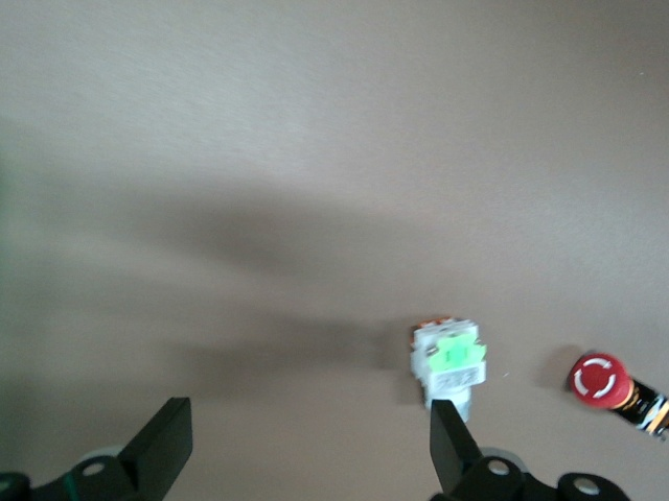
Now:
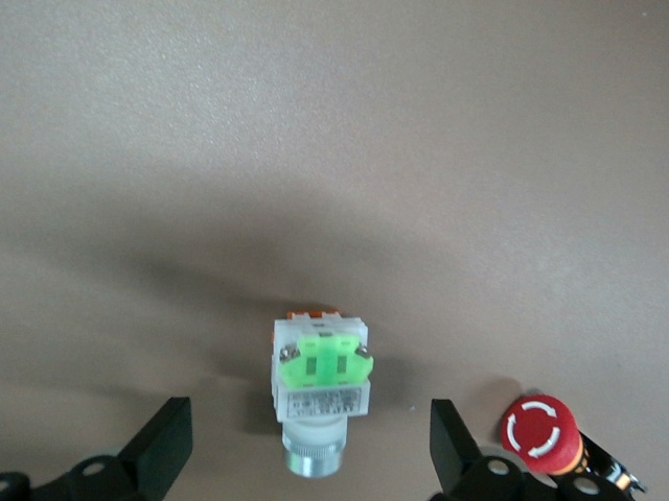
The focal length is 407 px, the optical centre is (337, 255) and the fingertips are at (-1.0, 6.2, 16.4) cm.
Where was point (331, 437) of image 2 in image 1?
[462, 399]
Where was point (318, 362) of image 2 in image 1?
[452, 353]
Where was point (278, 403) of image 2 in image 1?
[427, 380]
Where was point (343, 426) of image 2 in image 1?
[468, 392]
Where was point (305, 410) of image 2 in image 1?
[446, 384]
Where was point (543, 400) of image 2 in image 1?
[599, 357]
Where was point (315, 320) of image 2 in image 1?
[440, 326]
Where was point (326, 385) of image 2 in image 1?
[458, 367]
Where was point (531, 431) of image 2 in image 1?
[593, 380]
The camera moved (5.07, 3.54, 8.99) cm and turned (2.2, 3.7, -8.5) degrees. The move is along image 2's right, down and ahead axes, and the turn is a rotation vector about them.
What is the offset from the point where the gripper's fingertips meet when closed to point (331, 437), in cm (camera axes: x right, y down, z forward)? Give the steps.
Match in image 1: (462, 399)
Lens distortion: small
Corrected for the turn = (462, 399) rotated by (-2.2, -3.7, 8.5) degrees = (412, 429)
Parallax in x = 412 - 331 = 81 px
Pixels from centre = 412 - 337 = 75 px
Depth = (focal length * move right - pixels from centre * move ahead) / parallax = (407 * 5.07 - 75 * 8.99) / 81 = (2063.49 - 674.25) / 81 = 1389.24 / 81 = 17.2 cm
Right of the camera = (x - centre x) * depth / focal length = (331 - 337) * 17.2 / 407 = -0.3 cm
Down from the camera = (y - centre y) * depth / focal length = (437 - 255) * 17.2 / 407 = 7.7 cm
Offset = (right, down, depth) - fingertips = (-0.3, 7.7, 17.2) - (-1.0, 6.2, 16.4) = (0.7, 1.5, 0.8) cm
Would closing now pinch that exact spot? maybe
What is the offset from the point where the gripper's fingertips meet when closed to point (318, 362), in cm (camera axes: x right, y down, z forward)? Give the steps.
Match in image 1: (452, 353)
Lens distortion: small
Corrected for the turn = (452, 353) rotated by (-2.2, -3.7, 8.5) degrees = (409, 382)
Parallax in x = 409 - 318 = 91 px
Pixels from centre = 409 - 337 = 72 px
Depth = (focal length * move right - pixels from centre * move ahead) / parallax = (407 * 5.07 - 72 * 8.99) / 91 = (2063.49 - 647.28) / 91 = 1416.21 / 91 = 15.6 cm
Right of the camera = (x - centre x) * depth / focal length = (318 - 337) * 15.6 / 407 = -0.7 cm
Down from the camera = (y - centre y) * depth / focal length = (362 - 255) * 15.6 / 407 = 4.1 cm
Offset = (right, down, depth) - fingertips = (-0.7, 4.1, 15.6) - (-1.0, 6.2, 16.4) = (0.3, -2.1, -0.8) cm
Would closing now pinch that exact spot? no
